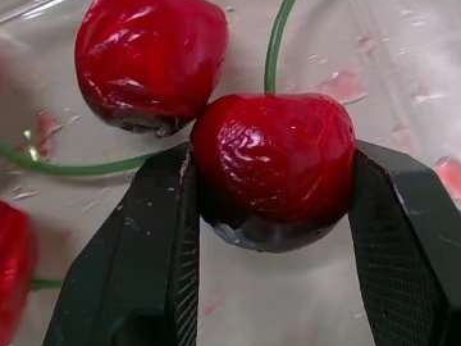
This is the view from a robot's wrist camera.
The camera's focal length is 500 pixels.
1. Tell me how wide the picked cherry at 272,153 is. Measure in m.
~0.028 m.
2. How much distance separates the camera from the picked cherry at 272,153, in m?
~0.083 m.
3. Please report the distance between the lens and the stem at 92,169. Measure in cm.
~11.0 cm.
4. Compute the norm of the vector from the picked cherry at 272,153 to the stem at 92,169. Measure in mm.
~46 mm.
